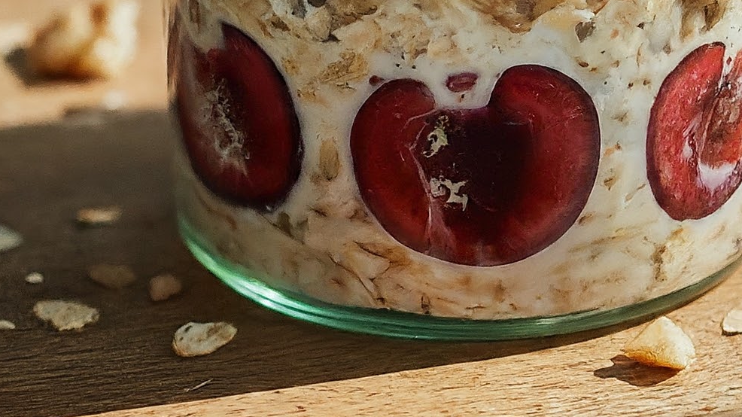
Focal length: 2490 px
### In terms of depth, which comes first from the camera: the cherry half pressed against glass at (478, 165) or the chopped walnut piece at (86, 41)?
the cherry half pressed against glass

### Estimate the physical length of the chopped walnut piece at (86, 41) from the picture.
0.015 m

